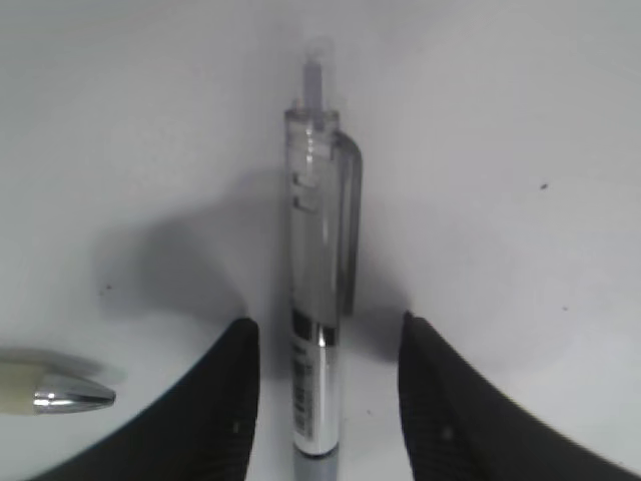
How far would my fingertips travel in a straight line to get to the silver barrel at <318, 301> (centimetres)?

2.0cm

